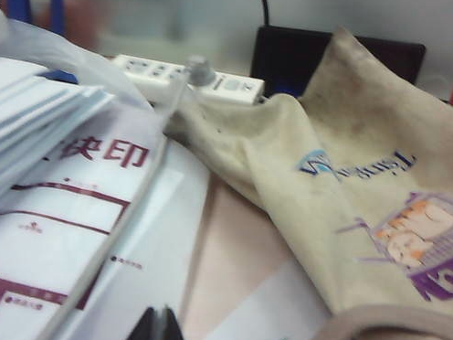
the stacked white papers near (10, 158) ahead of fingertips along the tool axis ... 191 millimetres
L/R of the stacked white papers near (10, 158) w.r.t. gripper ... left
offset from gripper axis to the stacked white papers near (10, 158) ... 128 millimetres to the left / 70 millimetres down
